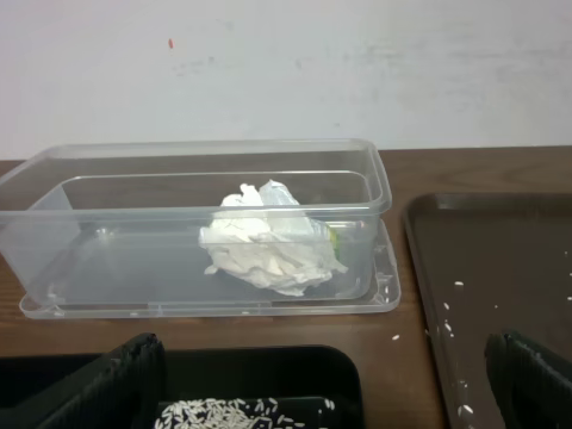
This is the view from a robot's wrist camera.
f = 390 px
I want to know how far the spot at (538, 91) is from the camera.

About 53.3 cm

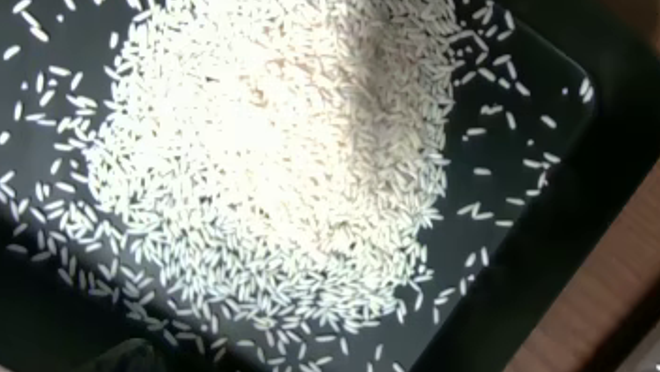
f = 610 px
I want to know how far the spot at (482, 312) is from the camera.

About 21.7 cm

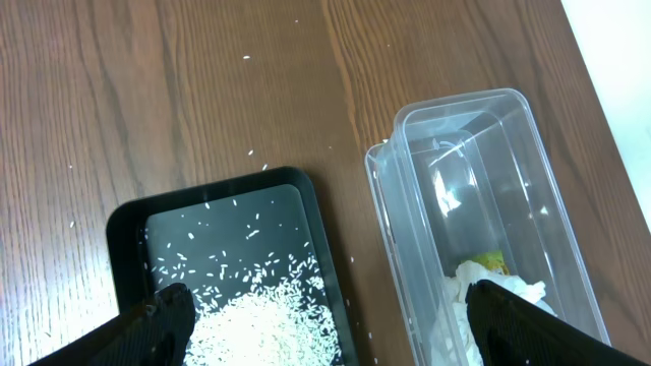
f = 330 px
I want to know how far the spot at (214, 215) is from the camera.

About 33.6 cm

